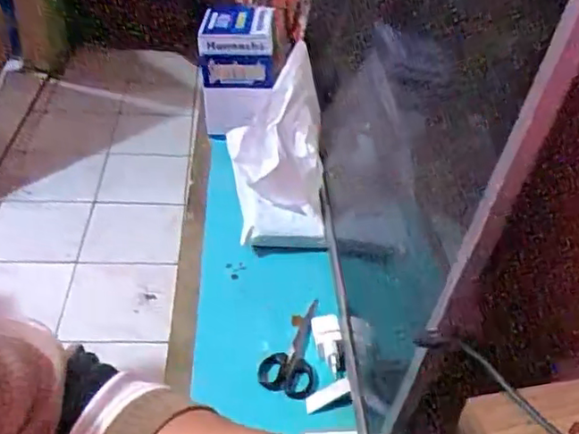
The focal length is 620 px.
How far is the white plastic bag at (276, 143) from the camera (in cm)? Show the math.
Endpoints: (299, 40), (310, 247)
Physical size ≈ 29.6 cm
Size in pixels = √((310 − 299)² + (247 − 40)²) = 207 px
Distance from the camera = focal length × physical size ÷ size in pixels = 620 × 29.6 ÷ 207 = 88.7 cm
